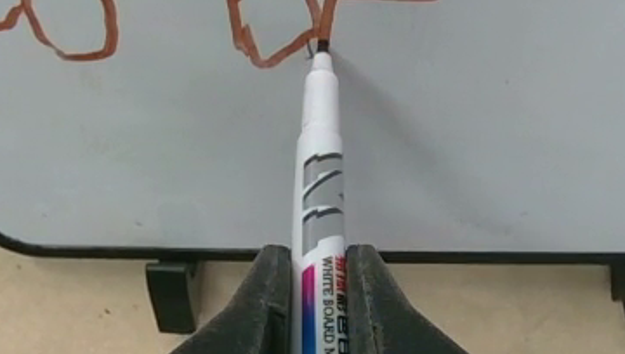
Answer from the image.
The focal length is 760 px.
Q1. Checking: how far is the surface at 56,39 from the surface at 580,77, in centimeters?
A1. That's roughly 13.2 centimeters.

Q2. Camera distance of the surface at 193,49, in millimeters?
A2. Close to 189 millimeters.

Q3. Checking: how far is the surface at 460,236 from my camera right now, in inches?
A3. Close to 9.2 inches.

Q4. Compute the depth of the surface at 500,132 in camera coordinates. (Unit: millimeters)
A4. About 205 millimeters.

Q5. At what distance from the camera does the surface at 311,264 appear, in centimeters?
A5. Around 13.4 centimeters.

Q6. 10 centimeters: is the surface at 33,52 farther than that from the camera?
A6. yes

